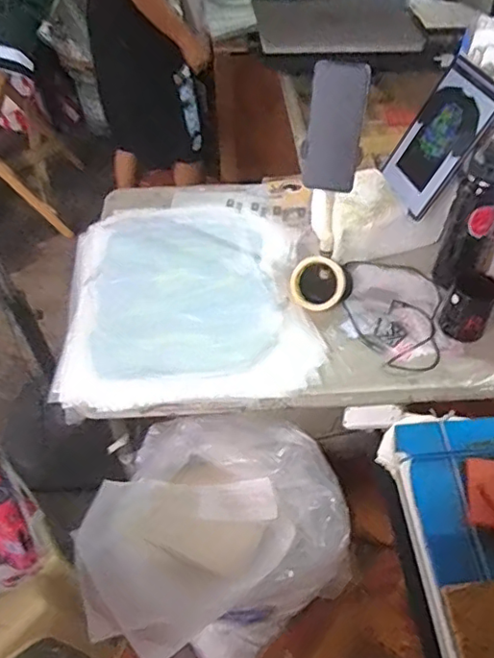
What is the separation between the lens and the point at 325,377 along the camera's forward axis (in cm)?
92.8

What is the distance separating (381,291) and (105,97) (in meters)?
1.578

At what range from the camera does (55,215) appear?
8.991 ft

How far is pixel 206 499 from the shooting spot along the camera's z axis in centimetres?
122.1

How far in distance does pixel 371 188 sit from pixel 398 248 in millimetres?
127

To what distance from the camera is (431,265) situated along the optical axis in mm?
1127

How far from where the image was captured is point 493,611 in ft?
1.560

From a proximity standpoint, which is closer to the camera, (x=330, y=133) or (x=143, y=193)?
(x=330, y=133)

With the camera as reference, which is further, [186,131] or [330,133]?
[186,131]

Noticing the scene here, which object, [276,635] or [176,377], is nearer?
[176,377]

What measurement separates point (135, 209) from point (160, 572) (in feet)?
2.437

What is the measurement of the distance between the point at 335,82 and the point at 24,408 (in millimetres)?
1450

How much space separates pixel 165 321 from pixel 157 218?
29.4cm

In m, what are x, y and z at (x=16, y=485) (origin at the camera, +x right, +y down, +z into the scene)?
(-0.441, 0.305, 1.101)

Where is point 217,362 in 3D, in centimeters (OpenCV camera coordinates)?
(-4.7, 5.9, 94.8)

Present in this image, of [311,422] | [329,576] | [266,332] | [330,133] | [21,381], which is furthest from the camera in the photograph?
[21,381]

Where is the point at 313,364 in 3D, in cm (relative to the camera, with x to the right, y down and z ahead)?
(11.5, 6.2, 94.9)

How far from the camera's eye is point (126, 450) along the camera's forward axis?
1.134m

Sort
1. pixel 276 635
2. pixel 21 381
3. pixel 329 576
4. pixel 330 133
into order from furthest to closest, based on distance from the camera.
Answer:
1. pixel 21 381
2. pixel 276 635
3. pixel 329 576
4. pixel 330 133

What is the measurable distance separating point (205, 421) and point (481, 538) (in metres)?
0.781

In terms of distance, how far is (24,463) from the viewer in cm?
178.2

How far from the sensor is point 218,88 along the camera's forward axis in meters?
2.571

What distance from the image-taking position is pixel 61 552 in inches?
42.63
